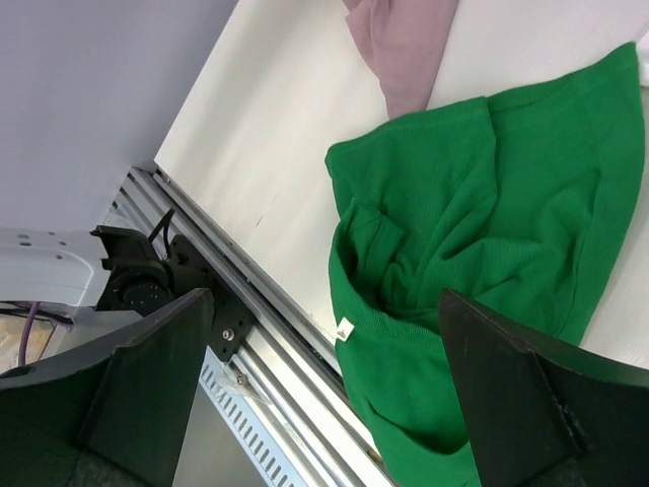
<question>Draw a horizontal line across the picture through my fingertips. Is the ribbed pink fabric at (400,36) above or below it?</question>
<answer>above</answer>
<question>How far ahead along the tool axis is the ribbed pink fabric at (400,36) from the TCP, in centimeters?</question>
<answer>36.7cm</answer>
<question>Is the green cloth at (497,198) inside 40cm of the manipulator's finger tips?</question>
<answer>yes</answer>
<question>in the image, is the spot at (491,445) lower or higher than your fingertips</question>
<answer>lower</answer>
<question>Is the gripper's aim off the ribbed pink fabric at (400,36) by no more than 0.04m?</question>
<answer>no</answer>
